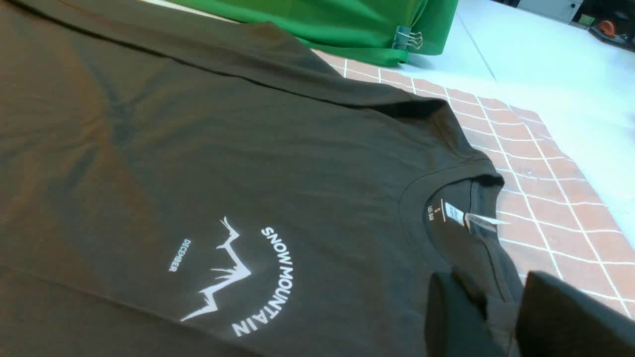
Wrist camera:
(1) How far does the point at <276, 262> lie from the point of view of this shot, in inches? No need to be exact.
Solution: 12 inches from the camera.
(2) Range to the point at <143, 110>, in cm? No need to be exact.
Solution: Estimated at 41 centimetres.
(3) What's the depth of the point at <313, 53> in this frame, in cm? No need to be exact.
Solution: That's 59 centimetres.
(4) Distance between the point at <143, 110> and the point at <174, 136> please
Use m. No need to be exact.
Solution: roughly 0.05 metres
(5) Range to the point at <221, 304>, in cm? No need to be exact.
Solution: Approximately 27 centimetres.
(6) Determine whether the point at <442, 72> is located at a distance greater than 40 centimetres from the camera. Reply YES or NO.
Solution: YES.
